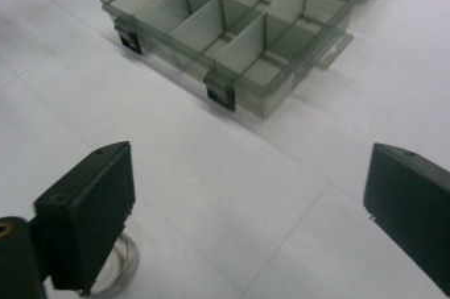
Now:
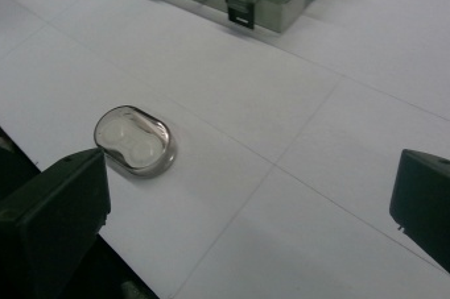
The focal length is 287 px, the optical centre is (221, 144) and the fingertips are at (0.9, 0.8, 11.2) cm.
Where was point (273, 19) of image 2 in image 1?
[255, 107]
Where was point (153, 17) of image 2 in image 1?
[130, 81]
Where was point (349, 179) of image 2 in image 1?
out of view
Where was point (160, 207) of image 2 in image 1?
out of view
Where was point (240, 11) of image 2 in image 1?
[220, 95]
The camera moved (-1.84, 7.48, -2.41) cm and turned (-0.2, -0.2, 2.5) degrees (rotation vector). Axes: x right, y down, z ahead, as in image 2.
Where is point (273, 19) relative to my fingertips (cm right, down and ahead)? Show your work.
Same point in image 1: (255, 107)
Lens distortion: small
Without the rotation = (255, 107) rotated by (0.2, 0.2, -2.5) degrees = (254, 104)
Parallax in y = 104 - 19 = 85 px
Pixels from centre = 104 - 144 = -40 px
Depth = (focal length × move down - pixels from centre × move ahead) / parallax = (287 × 7.48 - (-40) × (-2.41)) / 85 = (2146.76 - 96.4) / 85 = 2050.36 / 85 = 24.1 cm
Right of the camera = (x - centre x) × depth / focal length = (273 - 221) × 24.1 / 287 = 4.4 cm
Down from the camera = (y - centre y) × depth / focal length = (19 - 144) × 24.1 / 287 = -10.5 cm
Offset = (right, down, depth) - fingertips = (4.4, -10.5, 24.1) - (0.9, 0.8, 11.2) = (3.5, -11.3, 12.9) cm
If I closed now, would that point be between the fingertips? no
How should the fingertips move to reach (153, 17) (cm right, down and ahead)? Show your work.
Same point in image 1: (130, 81)
Lens distortion: small
Without the rotation = (130, 81) rotated by (0.2, 0.2, -2.5) degrees = (128, 84)
Parallax in y = 84 - 17 = 67 px
Pixels from centre = 84 - 144 = -60 px
Depth = (focal length × move down - pixels from centre × move ahead) / parallax = (287 × 7.48 - (-60) × (-2.41)) / 67 = (2146.76 - 144.6) / 67 = 2002.16 / 67 = 29.9 cm
Right of the camera = (x - centre x) × depth / focal length = (153 - 221) × 29.9 / 287 = -7.1 cm
Down from the camera = (y - centre y) × depth / focal length = (17 - 144) × 29.9 / 287 = -13.2 cm
Offset = (right, down, depth) - fingertips = (-7.1, -13.2, 29.9) - (0.9, 0.8, 11.2) = (-8.0, -14.0, 18.7) cm
If I closed now, would that point be between the fingertips? no
